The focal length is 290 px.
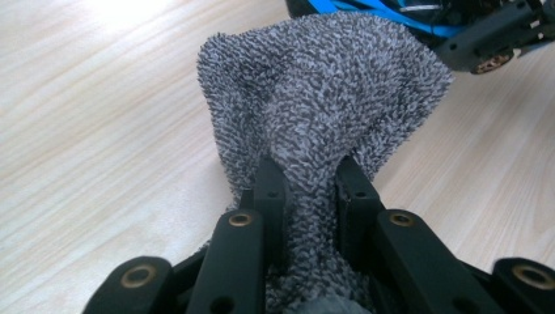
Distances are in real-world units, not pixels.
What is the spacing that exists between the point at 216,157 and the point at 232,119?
0.074 metres

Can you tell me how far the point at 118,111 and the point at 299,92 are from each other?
0.138 meters

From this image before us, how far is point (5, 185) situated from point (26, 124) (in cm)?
3.7

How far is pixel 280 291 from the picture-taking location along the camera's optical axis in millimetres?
76

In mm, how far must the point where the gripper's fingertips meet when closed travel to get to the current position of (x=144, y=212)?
102

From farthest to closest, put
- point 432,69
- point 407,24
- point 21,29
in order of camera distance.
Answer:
1. point 21,29
2. point 407,24
3. point 432,69

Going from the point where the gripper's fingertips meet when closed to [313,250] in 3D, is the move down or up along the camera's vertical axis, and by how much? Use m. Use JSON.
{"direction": "down", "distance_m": 0.019}

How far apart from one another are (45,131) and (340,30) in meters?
0.178

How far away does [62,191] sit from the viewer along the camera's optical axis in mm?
159

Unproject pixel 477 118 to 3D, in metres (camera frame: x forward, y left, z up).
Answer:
(0.229, -0.162, 0.032)

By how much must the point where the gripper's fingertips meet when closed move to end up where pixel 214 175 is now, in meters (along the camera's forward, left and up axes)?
(0.063, 0.049, -0.004)

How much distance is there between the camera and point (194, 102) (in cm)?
19.2

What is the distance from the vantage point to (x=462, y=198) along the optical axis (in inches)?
7.93

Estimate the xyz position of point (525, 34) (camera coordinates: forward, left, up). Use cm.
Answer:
(12.6, -11.1, 5.5)

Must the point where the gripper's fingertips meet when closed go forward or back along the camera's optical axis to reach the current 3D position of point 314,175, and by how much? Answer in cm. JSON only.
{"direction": "back", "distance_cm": 2.6}

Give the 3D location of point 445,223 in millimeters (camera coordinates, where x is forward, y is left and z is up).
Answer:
(193, -114, -45)

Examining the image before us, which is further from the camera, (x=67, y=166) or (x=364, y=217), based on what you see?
(x=67, y=166)

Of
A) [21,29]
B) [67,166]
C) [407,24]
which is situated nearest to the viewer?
[407,24]

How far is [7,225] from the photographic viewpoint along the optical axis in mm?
149

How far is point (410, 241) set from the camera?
62mm

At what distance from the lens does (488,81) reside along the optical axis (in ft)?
0.804

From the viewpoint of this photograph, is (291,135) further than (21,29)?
No

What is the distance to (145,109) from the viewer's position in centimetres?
18.4

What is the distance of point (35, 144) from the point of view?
0.165 meters

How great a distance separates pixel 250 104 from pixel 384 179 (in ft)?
0.403

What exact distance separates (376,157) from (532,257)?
176mm
